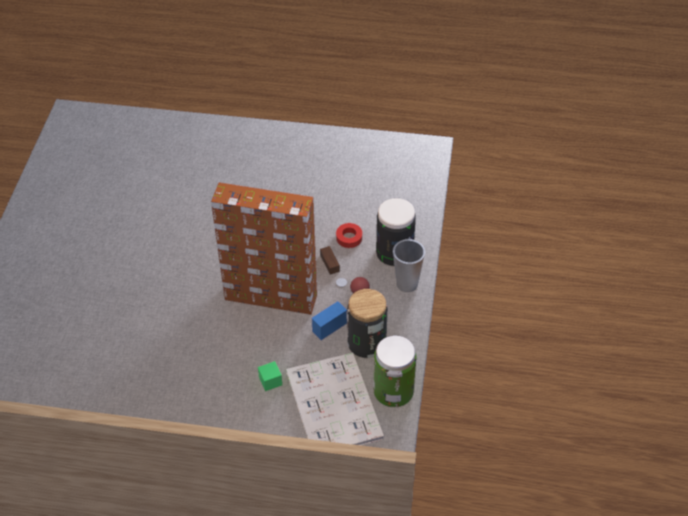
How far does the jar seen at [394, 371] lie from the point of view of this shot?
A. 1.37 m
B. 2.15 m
B
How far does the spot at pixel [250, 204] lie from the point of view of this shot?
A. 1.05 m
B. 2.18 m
B
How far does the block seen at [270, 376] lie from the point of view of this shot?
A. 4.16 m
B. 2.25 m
B
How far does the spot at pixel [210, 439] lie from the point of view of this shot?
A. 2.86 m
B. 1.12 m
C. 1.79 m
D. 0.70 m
C
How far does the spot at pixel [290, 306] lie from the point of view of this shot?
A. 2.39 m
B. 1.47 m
A
